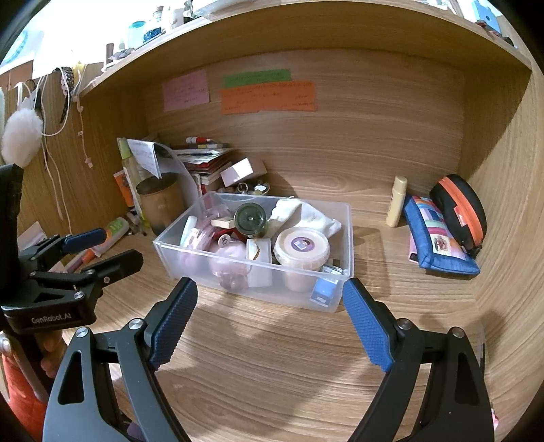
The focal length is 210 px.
**The spot at pixel [234, 278]: less than 60 centimeters from camera?**
Yes

**The spot at pixel [167, 201]: less than 90 centimeters from camera?**
Yes

**The spot at pixel [254, 395]: less than 30 centimeters from camera?**
Yes

**The spot at pixel [232, 230]: less than 63 centimeters from camera?**
Yes

**The spot at pixel [145, 230]: less than 20 centimeters from camera?**
No

